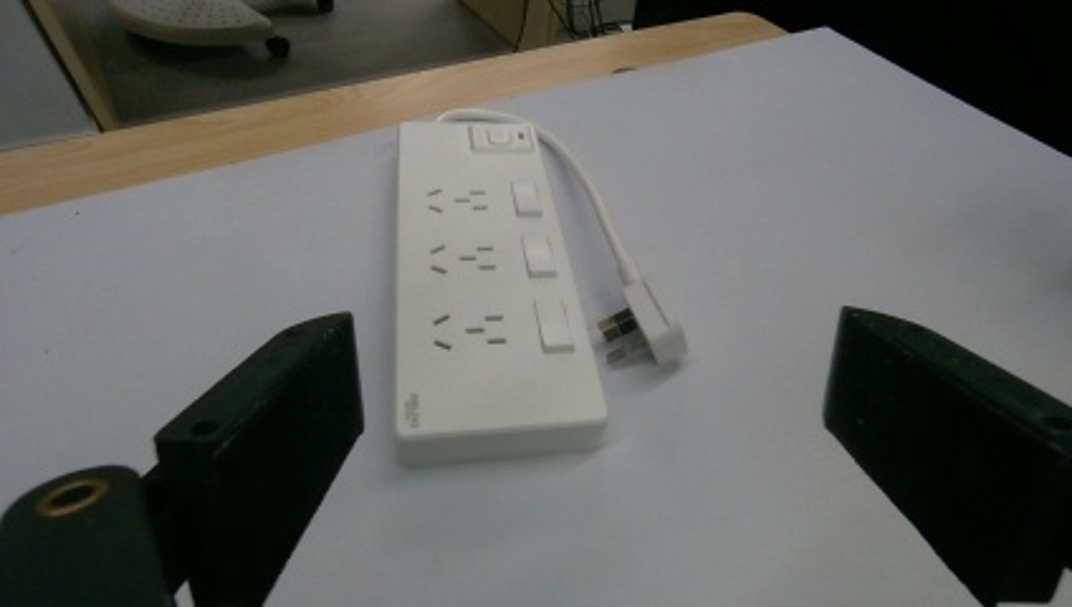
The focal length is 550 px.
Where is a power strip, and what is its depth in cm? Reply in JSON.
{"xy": [496, 373], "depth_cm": 22.9}
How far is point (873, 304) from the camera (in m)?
0.32
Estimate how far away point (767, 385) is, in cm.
27.0
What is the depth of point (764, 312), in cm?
30.3
